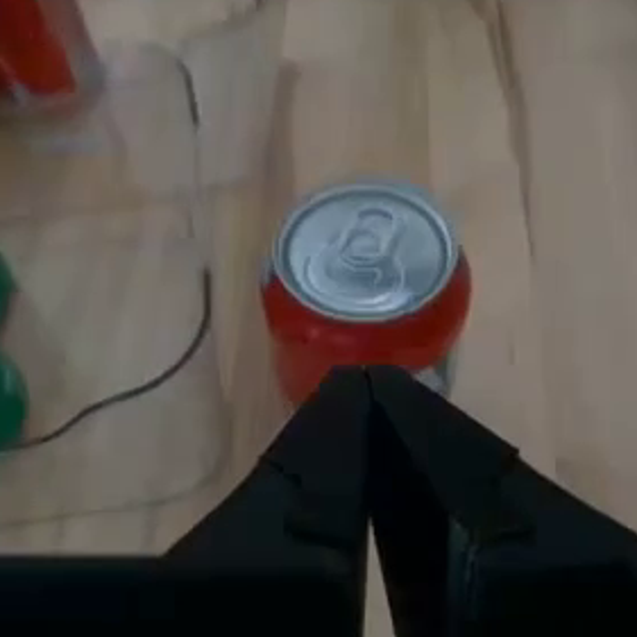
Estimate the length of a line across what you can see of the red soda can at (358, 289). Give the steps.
Actual size: about 6.2 cm
Edge pixels: (263, 302), (470, 276)
Size in the image = sqrt((470 - 263)^2 + (302 - 276)^2) = 209 px
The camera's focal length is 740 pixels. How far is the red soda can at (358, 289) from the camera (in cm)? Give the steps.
Depth = focal length * actual size / size in the image = 740 * 6.2 / 209 = 22.0 cm
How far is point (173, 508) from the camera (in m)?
0.299
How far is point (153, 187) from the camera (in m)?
0.412
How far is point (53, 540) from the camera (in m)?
0.296
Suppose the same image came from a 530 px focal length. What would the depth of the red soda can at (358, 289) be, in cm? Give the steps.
Depth = focal length * actual size / size in the image = 530 * 6.2 / 209 = 15.7 cm
